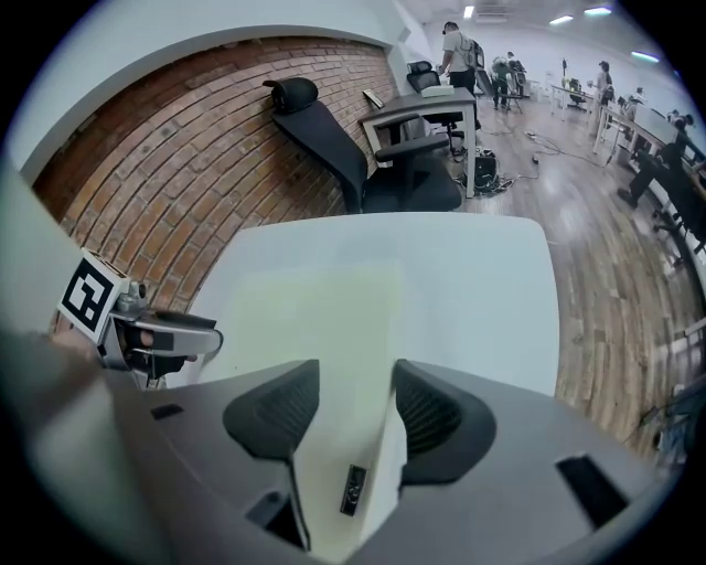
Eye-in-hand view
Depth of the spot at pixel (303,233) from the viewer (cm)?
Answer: Roughly 34.1 centimeters from the viewpoint.
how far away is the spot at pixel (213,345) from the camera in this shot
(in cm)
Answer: Around 16.0 centimeters.
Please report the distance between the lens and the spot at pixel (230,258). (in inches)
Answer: Somewhere near 17.9 inches.
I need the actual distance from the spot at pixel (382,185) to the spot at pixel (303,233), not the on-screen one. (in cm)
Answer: Approximately 71.9 centimeters.
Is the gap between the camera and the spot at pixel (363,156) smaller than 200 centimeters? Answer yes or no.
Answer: Yes.
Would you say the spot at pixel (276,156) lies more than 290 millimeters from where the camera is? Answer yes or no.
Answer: Yes.
